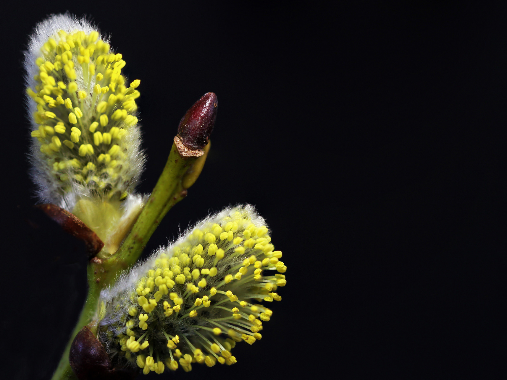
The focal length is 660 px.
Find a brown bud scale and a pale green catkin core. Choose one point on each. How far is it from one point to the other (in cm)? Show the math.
Brown bud scale: at (74, 227), depth: about 8.3 cm
Pale green catkin core: at (195, 296), depth: about 8.1 cm
Offset in the image plane: about 1.7 cm
Depth offset = 8.3 - 8.1 = 0.2 cm
Distance = sqrt(offset in the image plane^2 + depth offset^2) = sqrt(1.7^2 + 0.2^2) = 1.7 cm
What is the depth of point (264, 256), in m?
0.083
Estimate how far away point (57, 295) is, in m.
0.093
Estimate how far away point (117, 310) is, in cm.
8.2
